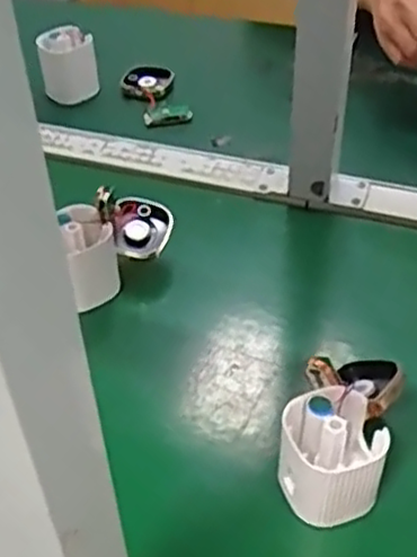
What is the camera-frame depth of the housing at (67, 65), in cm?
80.6
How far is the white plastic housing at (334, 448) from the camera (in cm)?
43.7
